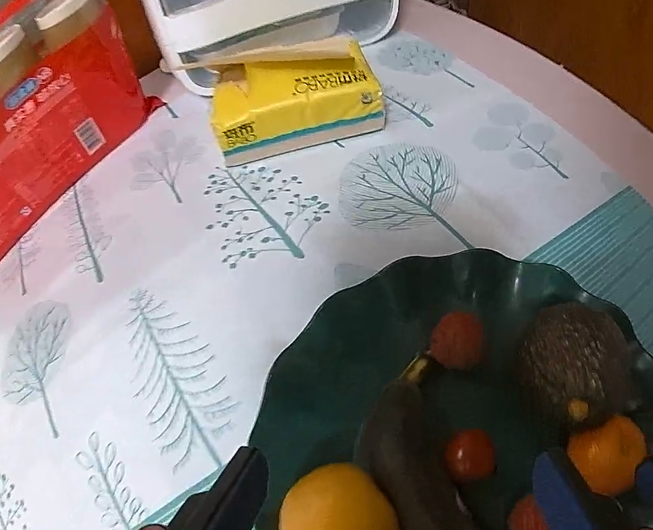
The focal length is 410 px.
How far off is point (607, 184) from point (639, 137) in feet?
0.349

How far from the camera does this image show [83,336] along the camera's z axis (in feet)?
0.885

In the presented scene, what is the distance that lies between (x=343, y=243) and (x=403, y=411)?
128mm

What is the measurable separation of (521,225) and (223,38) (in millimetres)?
308

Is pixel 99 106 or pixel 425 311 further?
pixel 99 106

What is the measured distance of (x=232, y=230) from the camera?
0.968ft

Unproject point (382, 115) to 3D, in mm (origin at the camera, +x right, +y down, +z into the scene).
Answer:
(41, -123, 316)

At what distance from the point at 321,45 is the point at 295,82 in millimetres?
42

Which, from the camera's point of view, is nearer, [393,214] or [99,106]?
[393,214]

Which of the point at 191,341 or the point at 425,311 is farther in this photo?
the point at 191,341

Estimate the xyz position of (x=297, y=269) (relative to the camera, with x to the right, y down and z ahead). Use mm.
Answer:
(-19, 2, 268)

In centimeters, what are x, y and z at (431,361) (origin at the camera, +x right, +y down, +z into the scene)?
(5.5, 5.0, 20.7)

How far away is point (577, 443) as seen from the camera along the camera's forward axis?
0.513ft

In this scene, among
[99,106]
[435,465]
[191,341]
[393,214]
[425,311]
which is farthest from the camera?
[99,106]

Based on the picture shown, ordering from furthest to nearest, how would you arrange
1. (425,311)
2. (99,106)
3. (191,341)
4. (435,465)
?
(99,106), (191,341), (425,311), (435,465)

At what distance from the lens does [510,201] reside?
27.7 centimetres

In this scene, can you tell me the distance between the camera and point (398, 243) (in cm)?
26.8

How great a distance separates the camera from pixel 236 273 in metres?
0.274

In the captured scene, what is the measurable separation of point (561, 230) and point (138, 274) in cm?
31.0

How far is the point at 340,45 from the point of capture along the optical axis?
0.262m

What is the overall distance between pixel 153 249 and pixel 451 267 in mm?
219

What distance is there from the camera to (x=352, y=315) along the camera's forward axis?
0.719ft

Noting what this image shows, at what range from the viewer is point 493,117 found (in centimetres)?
33.2
